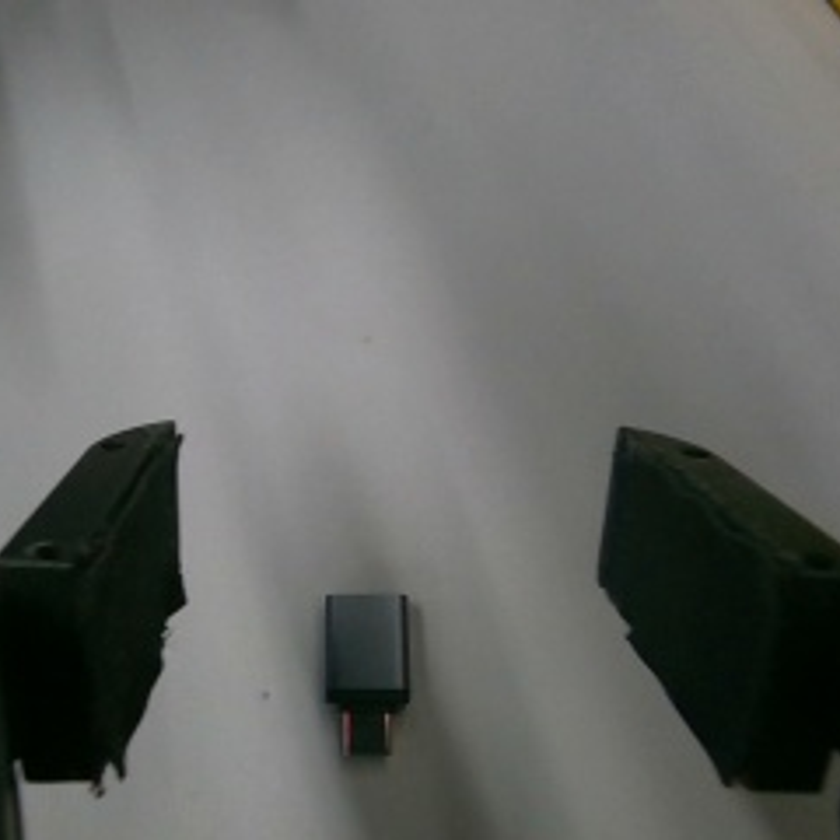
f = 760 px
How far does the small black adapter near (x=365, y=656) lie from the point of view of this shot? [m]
Close to 0.131 m.
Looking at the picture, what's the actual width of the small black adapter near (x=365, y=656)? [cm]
It's about 1.4 cm across.
